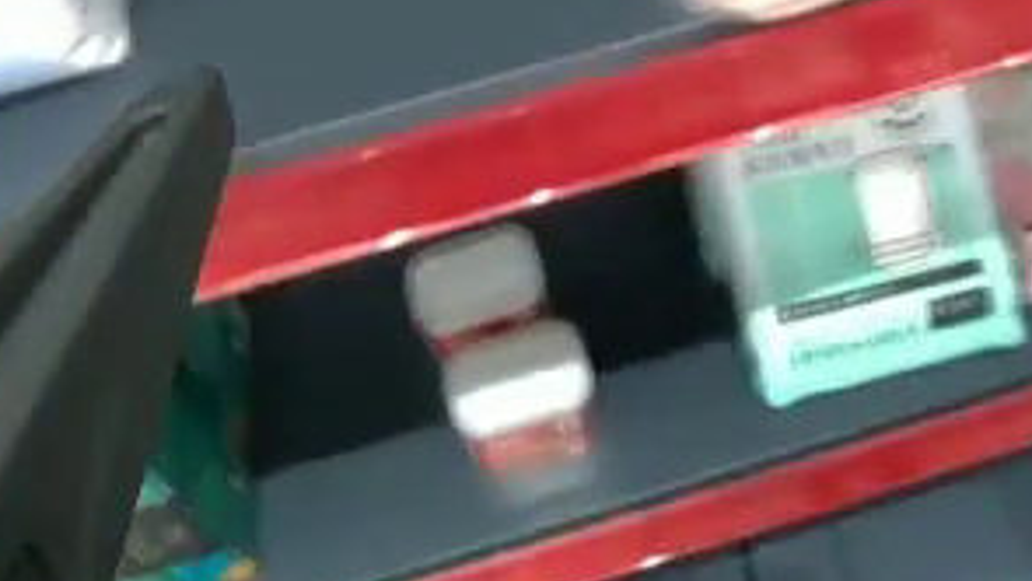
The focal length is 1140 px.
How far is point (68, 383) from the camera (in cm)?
8.5
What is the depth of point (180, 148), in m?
0.111
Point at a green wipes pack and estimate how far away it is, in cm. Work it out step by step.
Position in the image: (851, 232)
Edge pixels: (732, 285), (995, 211)
Size in pixels = √((995 - 732)² + (285 - 211)²) = 273 px
Real size ≈ 17.8 cm
Depth = focal length · real size / size in pixels = 1140 · 17.8 / 273 = 74.3 cm
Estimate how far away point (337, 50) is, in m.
0.403
